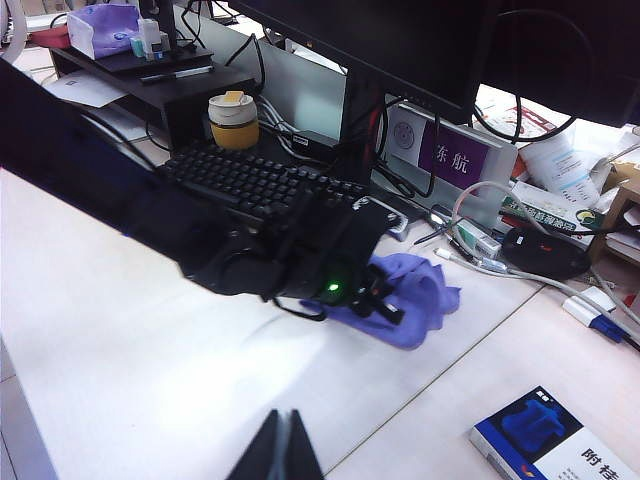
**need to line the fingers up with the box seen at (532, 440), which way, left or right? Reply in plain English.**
To bring the tool in line with the box seen at (532, 440), nudge it right.

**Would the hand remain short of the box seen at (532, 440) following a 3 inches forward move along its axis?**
Yes.

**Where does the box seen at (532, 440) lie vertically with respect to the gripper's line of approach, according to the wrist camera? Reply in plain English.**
Viewed through the wrist-mounted camera, the box seen at (532, 440) is displaced vertically from the gripper's boresight by 12.0 inches down.

